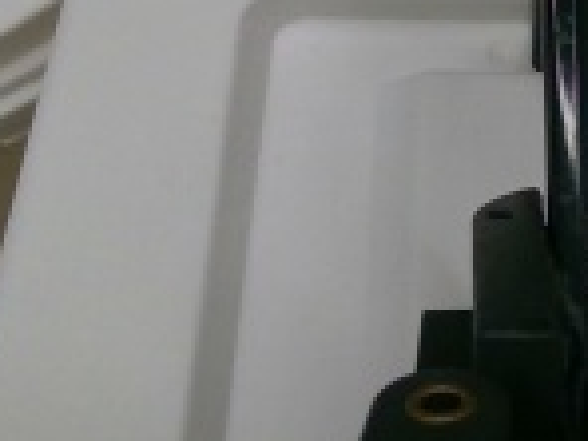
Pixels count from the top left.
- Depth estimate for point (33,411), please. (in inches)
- Looks like 6.0 in.
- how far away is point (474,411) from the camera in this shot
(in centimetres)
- Point (474,411) sits about 6.9 cm away.
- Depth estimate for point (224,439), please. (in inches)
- It's about 5.6 in away.
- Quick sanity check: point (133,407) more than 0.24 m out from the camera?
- no
